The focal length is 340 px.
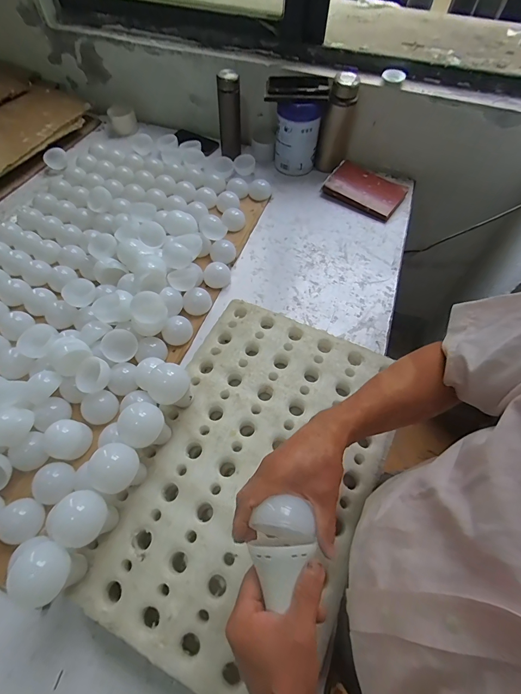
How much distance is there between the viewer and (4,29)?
1.075m

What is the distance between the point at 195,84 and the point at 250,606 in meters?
1.287

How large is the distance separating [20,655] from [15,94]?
1466 millimetres

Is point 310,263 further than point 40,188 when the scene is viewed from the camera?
No

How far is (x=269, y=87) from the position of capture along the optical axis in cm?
87.0

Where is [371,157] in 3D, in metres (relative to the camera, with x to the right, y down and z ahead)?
(0.336, -0.577, 1.021)

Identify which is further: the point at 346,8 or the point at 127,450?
the point at 346,8

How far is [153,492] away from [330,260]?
658mm

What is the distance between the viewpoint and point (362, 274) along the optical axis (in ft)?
2.766

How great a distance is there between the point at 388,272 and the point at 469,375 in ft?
1.801

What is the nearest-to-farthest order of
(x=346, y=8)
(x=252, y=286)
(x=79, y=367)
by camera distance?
(x=79, y=367)
(x=252, y=286)
(x=346, y=8)

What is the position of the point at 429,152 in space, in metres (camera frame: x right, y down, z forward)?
(0.505, -0.582, 1.008)

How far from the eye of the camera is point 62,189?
0.928m

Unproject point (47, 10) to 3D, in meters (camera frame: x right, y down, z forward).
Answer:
(-0.655, -1.035, 1.001)

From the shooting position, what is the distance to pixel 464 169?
101.6 cm

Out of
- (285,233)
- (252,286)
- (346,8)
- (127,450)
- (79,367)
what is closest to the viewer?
(127,450)

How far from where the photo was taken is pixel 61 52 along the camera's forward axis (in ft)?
3.542

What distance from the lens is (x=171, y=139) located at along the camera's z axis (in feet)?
3.424

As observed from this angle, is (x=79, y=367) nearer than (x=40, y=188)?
Yes

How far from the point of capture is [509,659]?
0.212m

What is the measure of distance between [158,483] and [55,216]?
769 mm

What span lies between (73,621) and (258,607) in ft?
1.191

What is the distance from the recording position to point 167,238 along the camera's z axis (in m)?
0.828
